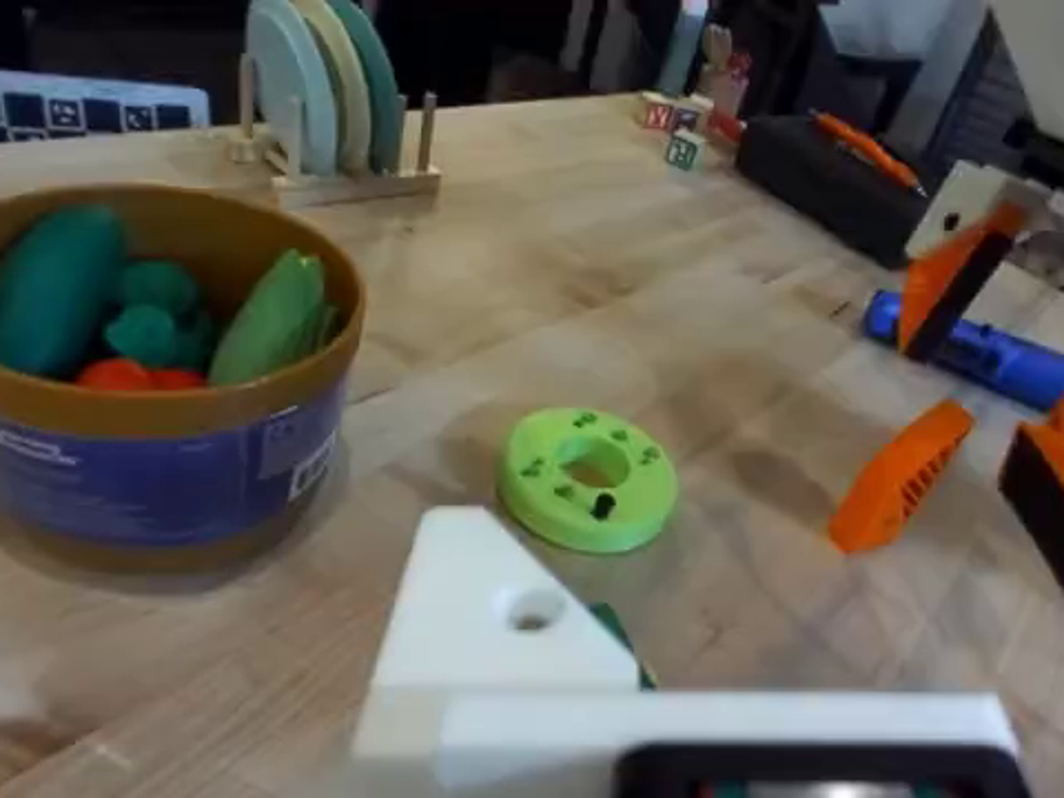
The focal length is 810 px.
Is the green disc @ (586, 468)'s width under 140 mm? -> yes
